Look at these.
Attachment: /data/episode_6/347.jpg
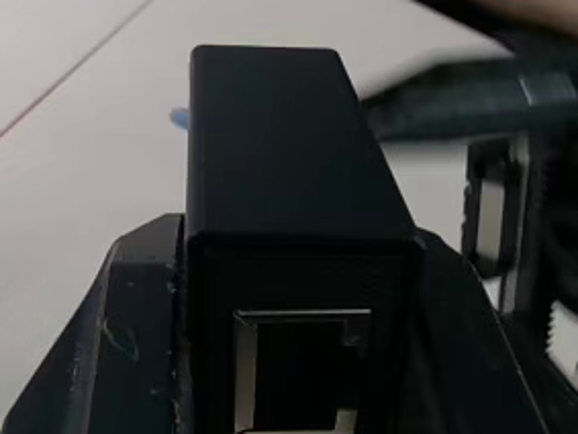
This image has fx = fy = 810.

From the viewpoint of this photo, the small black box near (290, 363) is 0.07 m away.
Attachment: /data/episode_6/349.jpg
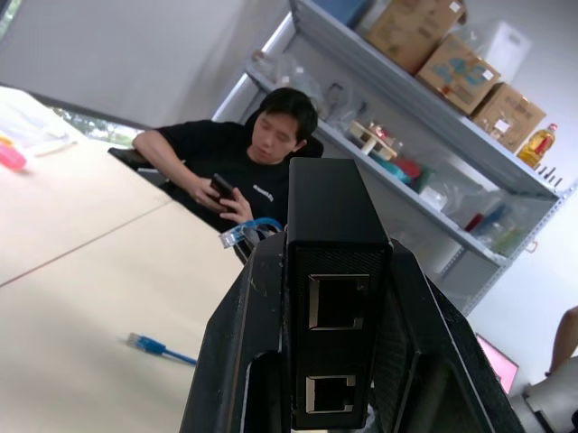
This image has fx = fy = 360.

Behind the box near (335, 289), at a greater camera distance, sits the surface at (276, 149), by 1.16 m.
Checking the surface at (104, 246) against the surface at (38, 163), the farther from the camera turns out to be the surface at (38, 163).
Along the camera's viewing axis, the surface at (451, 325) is 0.06 m out.
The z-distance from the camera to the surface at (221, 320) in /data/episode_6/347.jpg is 0.07 m.
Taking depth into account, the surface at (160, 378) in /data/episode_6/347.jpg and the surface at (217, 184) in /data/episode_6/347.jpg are 0.02 m apart.
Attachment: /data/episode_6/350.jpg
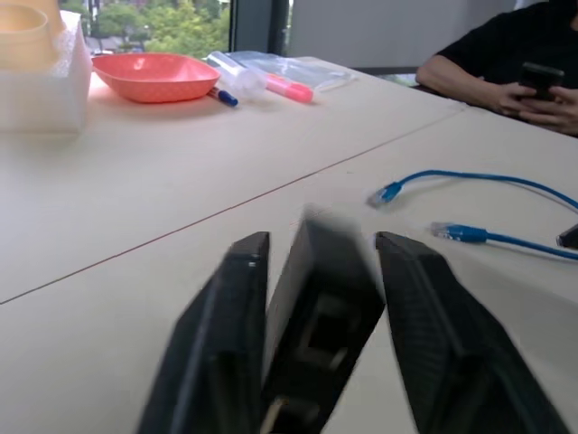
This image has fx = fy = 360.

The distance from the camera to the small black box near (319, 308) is 0.07 m.
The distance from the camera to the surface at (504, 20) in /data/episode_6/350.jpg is 0.89 m.
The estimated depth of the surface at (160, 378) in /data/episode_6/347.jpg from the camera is 0.06 m.
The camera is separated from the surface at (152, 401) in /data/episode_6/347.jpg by 0.06 m.
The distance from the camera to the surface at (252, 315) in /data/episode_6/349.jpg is 0.06 m.
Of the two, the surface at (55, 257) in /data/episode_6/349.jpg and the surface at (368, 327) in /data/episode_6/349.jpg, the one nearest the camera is the surface at (368, 327) in /data/episode_6/349.jpg.
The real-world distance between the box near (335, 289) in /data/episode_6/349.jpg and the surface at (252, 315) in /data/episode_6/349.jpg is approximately 0.02 m.
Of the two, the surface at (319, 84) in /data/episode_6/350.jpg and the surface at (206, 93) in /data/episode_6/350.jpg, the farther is the surface at (319, 84) in /data/episode_6/350.jpg.
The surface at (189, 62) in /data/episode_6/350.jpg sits 0.51 m from the camera.
